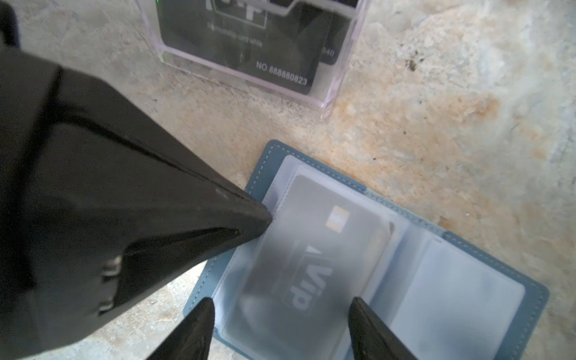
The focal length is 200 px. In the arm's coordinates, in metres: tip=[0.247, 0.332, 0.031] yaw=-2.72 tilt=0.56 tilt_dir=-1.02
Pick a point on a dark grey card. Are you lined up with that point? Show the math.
Dark grey card: at (314, 249)
Where the gripper would land: (276, 302)
Offset right in the picture ≈ 0.019 m
Offset up in the picture ≈ 0.025 m
Picture right, in the arm's axes = (cos(yaw), sin(yaw)) = (cos(-2.72), sin(-2.72)) = (-0.912, -0.409)
Picture up, in the arm's axes = (-sin(yaw), cos(yaw)) = (0.409, -0.912)
Move = offset right × picture right + offset up × picture up = 0.019 × (-0.912, -0.409) + 0.025 × (0.409, -0.912) = (-0.007, -0.031) m
New position = tip + move = (0.247, 0.332) + (-0.007, -0.031) = (0.240, 0.301) m
Length of the move = √((-0.007)² + (-0.031)²) = 0.032 m
Lined up (within 0.02 m)? 0.032 ≥ 0.02, so no
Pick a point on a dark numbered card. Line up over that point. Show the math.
Dark numbered card: at (280, 56)
Where the gripper would land: (276, 302)
Offset right in the picture ≈ 0.003 m
Offset up in the picture ≈ 0.112 m
Picture right, in the arm's axes = (cos(yaw), sin(yaw)) = (cos(-2.72), sin(-2.72)) = (-0.912, -0.409)
Picture up, in the arm's axes = (-sin(yaw), cos(yaw)) = (0.409, -0.912)
Move = offset right × picture right + offset up × picture up = 0.003 × (-0.912, -0.409) + 0.112 × (0.409, -0.912) = (0.043, -0.103) m
New position = tip + move = (0.247, 0.332) + (0.043, -0.103) = (0.290, 0.229) m
Length of the move = √(0.043² + (-0.103)²) = 0.112 m
Lined up before the move (within 0.02 m)? 0.112 ≥ 0.02, so no
